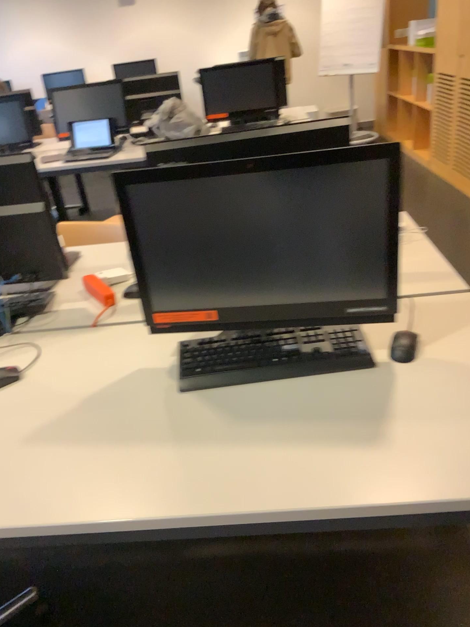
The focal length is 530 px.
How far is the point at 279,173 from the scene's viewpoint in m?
1.06

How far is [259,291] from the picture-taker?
1196 mm

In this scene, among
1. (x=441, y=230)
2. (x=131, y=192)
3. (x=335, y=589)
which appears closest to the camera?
(x=131, y=192)

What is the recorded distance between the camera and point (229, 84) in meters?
3.95

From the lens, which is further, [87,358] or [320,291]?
[87,358]

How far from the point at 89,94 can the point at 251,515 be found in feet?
12.7

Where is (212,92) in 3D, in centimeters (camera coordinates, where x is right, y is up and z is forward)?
(-17, 169, 400)

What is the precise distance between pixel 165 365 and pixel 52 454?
1.10 ft

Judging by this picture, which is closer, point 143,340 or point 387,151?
point 387,151

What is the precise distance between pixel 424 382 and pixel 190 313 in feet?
1.76

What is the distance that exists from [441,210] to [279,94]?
5.16ft

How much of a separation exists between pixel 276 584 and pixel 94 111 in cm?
362

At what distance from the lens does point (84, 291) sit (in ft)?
5.73

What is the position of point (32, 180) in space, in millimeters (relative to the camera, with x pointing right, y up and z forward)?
(-571, 375, 1485)

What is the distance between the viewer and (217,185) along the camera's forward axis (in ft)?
3.59

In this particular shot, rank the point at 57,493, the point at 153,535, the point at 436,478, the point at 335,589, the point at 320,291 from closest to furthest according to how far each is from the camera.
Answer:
the point at 436,478 → the point at 57,493 → the point at 320,291 → the point at 335,589 → the point at 153,535

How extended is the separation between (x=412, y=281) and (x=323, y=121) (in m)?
0.52

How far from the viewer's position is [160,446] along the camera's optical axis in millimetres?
1046

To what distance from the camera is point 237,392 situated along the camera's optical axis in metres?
1.16

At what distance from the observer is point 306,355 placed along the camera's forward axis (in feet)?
4.02

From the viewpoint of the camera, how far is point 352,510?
866 millimetres

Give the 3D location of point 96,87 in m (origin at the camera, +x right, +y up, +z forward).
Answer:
(-1.05, 1.72, 4.00)

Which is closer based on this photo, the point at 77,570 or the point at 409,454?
the point at 409,454
